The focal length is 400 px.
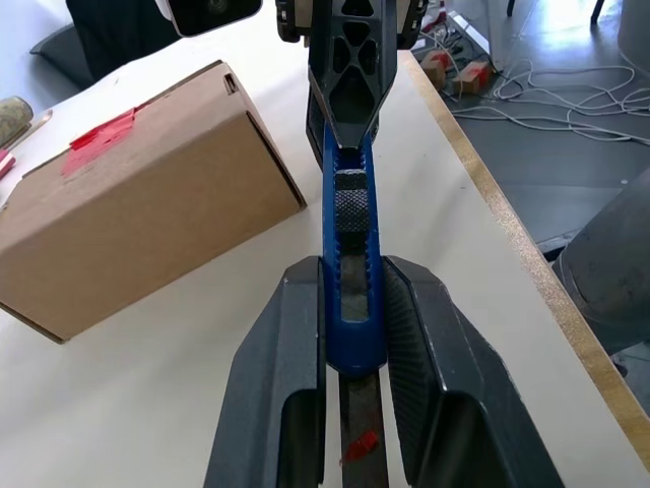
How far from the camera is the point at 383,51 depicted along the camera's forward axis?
0.120 meters

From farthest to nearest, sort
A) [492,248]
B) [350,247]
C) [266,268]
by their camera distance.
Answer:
[266,268] → [492,248] → [350,247]

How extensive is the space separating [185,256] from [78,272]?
0.052 metres

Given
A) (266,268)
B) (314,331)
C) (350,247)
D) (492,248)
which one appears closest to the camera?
(314,331)

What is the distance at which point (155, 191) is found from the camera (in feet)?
0.610

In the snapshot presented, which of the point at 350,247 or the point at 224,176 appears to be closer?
the point at 350,247

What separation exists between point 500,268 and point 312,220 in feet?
0.318

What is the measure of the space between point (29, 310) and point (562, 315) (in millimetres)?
240

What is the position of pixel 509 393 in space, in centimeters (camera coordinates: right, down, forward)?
(2.8, 2.2, 5.9)

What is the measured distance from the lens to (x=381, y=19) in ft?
0.398

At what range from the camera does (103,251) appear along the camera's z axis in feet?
0.638

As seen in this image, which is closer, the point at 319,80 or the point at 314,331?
the point at 314,331

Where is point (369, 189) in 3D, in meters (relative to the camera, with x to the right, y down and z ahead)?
(0.013, -0.015, 0.109)

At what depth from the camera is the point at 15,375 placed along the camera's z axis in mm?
232

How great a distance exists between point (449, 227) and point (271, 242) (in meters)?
0.090

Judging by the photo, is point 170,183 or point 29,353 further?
point 29,353

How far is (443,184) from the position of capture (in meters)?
0.185

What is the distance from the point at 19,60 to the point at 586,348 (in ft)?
3.925

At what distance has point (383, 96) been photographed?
0.398 feet

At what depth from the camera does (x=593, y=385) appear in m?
0.104

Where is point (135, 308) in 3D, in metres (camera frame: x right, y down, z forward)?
(-0.102, 0.035, 0.221)

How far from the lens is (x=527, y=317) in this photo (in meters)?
0.125

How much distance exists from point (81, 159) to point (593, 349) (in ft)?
0.815
